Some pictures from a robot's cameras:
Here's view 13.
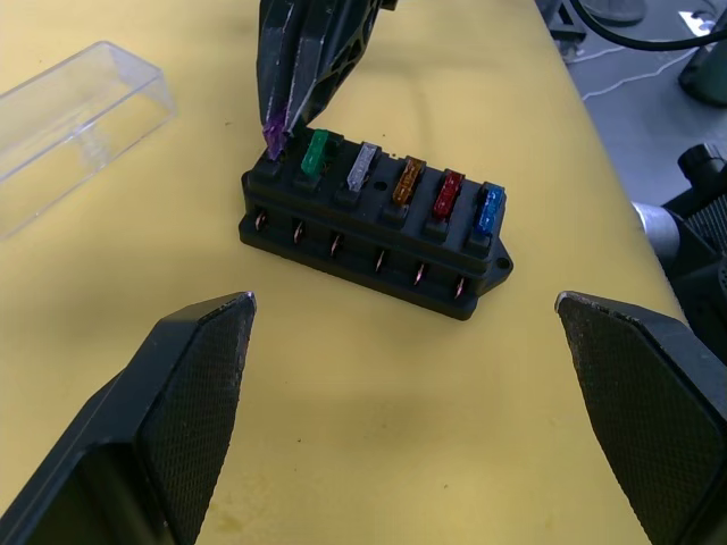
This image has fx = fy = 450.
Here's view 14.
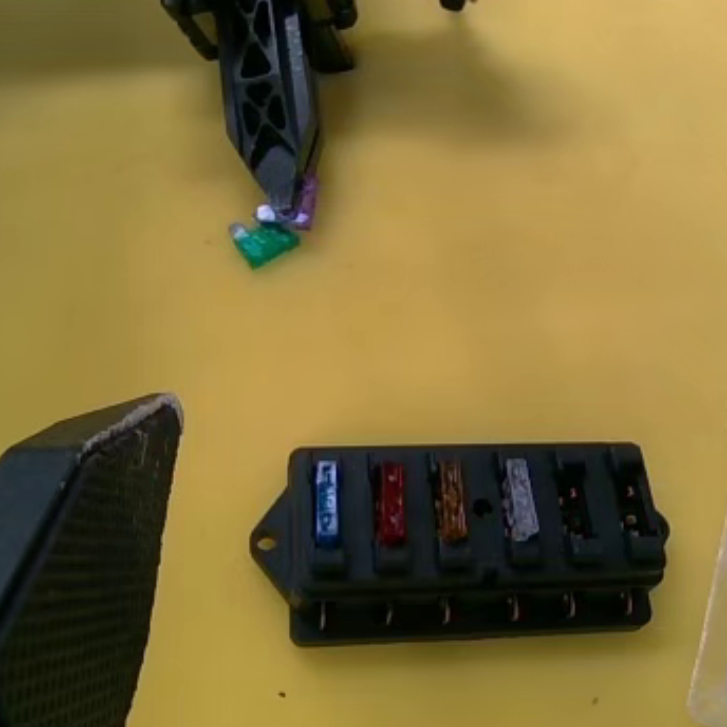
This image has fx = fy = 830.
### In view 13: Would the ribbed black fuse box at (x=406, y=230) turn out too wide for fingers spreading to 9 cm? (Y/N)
N

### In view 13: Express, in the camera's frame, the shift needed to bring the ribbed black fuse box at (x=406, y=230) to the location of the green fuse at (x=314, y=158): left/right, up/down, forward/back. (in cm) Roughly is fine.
left 3 cm, up 3 cm, forward 0 cm

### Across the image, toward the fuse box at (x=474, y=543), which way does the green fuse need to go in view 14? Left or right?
right

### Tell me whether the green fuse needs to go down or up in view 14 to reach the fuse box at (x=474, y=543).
down

